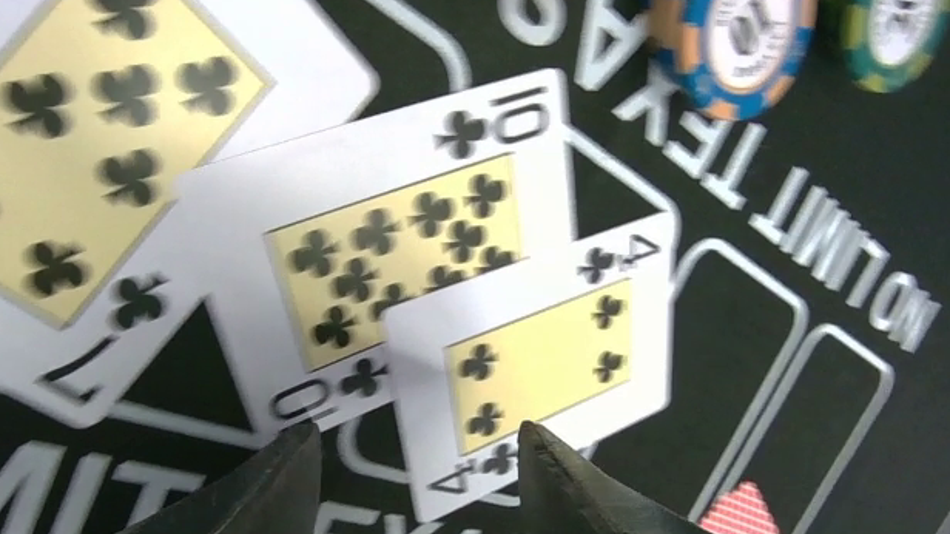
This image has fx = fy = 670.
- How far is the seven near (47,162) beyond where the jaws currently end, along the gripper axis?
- roughly 0.6 in
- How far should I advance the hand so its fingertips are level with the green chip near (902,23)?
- roughly 3.9 in
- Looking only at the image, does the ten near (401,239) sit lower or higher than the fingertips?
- higher
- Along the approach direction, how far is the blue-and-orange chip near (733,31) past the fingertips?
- roughly 2.7 in
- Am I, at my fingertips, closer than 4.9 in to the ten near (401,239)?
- yes
